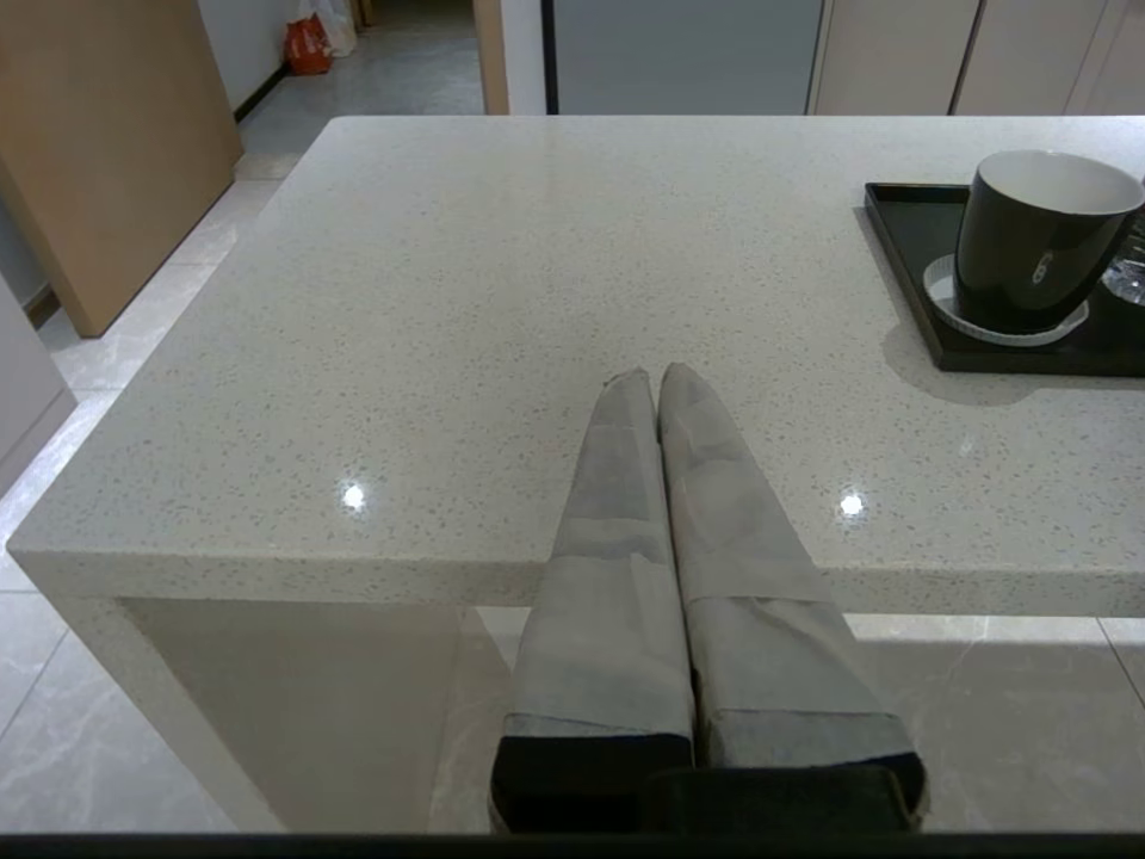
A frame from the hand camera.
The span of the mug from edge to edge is 0.085 meters.
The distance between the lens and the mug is 0.439 meters.
